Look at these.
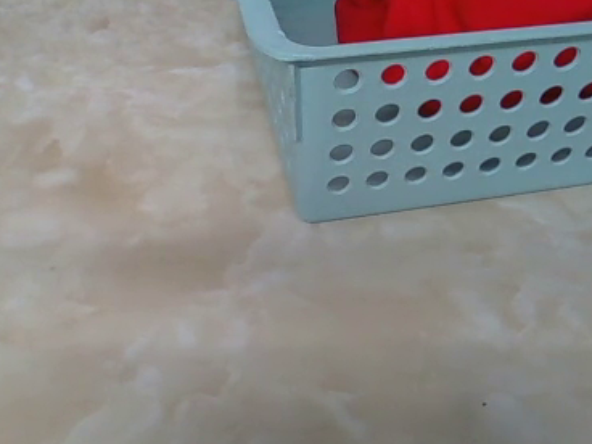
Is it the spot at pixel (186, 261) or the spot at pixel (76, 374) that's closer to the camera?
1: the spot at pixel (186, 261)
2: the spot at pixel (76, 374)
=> 2
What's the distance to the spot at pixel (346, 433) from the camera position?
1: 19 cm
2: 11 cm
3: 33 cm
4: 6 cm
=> 1
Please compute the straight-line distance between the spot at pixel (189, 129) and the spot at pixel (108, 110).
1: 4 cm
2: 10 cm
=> 1
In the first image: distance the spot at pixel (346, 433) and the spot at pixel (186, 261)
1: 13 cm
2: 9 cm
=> 2
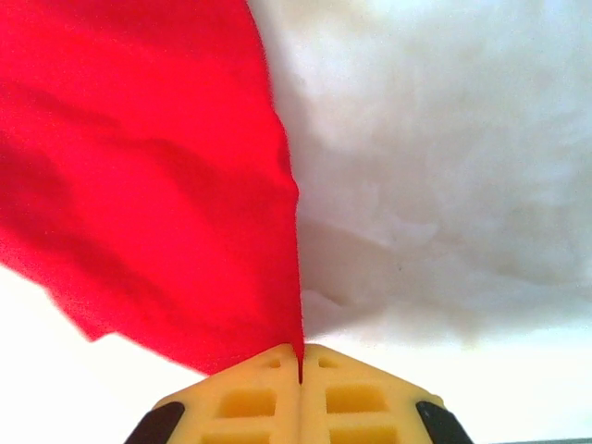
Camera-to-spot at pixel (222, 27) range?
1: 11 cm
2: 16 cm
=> 1
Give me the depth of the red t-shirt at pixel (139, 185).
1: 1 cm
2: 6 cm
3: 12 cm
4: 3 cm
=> 3
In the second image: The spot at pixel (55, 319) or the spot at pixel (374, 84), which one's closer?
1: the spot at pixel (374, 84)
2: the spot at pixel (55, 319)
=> 1
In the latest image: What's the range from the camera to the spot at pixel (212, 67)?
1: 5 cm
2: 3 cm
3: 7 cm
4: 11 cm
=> 4
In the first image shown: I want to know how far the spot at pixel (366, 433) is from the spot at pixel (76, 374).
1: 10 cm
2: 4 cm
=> 1
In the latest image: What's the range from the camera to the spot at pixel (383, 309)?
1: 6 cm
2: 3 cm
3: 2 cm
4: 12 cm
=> 4
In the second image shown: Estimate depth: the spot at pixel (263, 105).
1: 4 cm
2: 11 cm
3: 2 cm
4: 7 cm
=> 2
